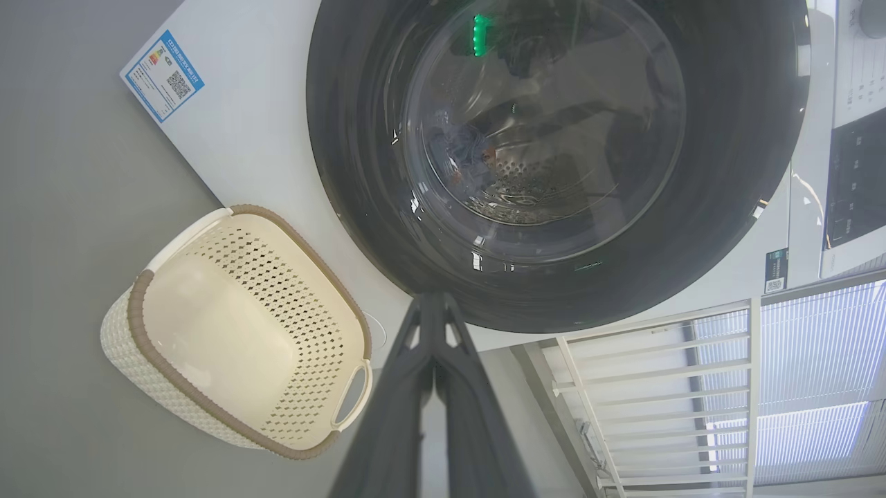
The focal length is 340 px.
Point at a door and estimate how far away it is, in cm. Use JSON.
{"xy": [360, 173], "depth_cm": 39.7}
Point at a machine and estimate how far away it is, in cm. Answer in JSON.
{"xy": [256, 124], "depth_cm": 42.8}
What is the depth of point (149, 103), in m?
0.439
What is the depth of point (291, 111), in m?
0.411
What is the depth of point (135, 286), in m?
0.284
